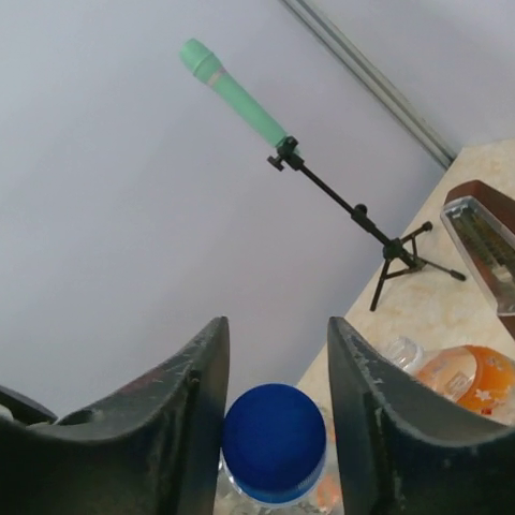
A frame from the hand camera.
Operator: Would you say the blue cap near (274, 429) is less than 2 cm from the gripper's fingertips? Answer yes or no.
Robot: no
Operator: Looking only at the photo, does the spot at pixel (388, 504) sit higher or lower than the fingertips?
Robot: lower
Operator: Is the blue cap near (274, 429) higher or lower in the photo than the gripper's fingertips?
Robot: lower
